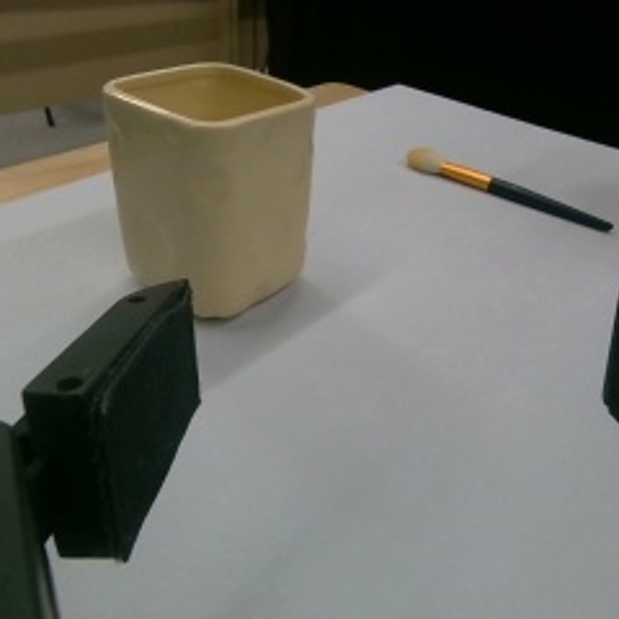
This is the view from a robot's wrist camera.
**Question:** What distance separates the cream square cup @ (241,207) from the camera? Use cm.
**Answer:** 26.7

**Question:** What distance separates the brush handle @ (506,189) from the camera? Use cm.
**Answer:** 46.7

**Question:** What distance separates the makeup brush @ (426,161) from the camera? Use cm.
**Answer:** 49.5

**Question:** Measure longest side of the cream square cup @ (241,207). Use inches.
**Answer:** 5.6

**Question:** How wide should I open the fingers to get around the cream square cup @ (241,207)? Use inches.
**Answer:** 3.9

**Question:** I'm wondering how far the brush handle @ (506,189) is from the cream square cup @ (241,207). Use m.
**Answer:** 0.278

